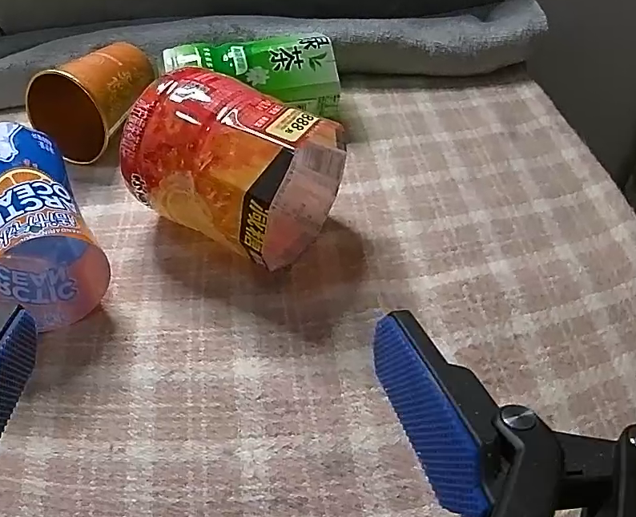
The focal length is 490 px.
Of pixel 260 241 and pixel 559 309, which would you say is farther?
pixel 559 309

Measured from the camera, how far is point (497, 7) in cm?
38.3

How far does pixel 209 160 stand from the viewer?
0.702 ft

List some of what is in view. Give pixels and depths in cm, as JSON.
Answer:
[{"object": "red-orange container", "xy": [231, 173], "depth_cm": 21.1}, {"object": "blue-orange can", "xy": [34, 229], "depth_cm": 18.6}, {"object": "green tea carton", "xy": [263, 69], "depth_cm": 29.7}]

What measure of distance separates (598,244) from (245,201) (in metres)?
0.215

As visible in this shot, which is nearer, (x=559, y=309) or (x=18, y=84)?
(x=559, y=309)

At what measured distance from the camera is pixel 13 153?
0.223 meters

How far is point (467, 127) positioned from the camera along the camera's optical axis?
342mm

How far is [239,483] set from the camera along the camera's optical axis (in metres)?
0.185

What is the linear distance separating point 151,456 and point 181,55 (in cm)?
23.7

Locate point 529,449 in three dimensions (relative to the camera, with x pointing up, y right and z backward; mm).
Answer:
(-34, 39, -77)

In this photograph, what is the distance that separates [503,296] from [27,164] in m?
0.258

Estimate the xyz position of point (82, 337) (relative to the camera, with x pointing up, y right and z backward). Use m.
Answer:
(-0.043, -0.115, -0.224)

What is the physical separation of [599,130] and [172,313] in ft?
1.866

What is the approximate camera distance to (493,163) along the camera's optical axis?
0.319 meters

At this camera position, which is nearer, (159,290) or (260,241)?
(260,241)

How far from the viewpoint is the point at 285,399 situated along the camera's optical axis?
8.31 inches

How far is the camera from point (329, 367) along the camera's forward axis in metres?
0.222
